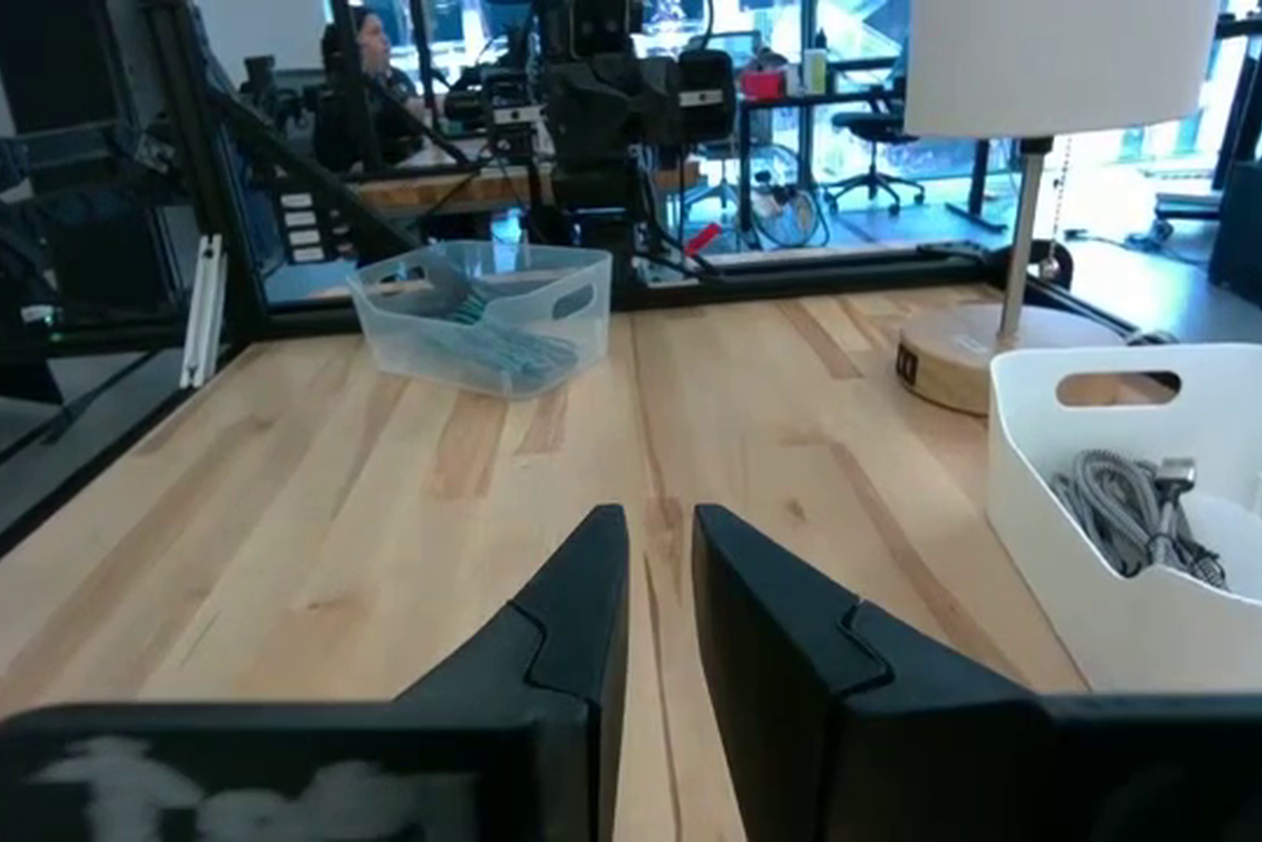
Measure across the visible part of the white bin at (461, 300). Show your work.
True span: about 19.8 cm
Opposite edges: (359, 310), (606, 326)
Span in the image = sqrt((606 - 359)^2 + (326 - 310)^2) = 248 px
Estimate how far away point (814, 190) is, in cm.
436.3
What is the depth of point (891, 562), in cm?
36.1
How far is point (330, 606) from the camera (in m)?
0.365
